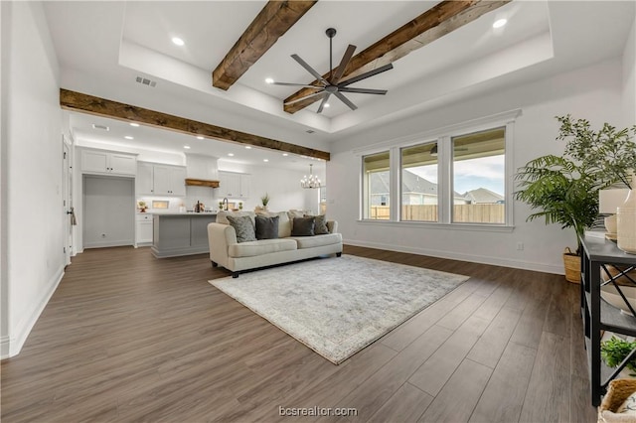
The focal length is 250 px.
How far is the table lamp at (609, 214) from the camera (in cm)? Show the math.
Edges: (622, 188), (607, 237)
Real size ≈ 32.4 cm
Size in the image = √((622 - 607)² + (237 - 188)²) = 51 px
Depth = focal length × real size / size in the image = 250 × 32.4 / 51 = 158.8 cm
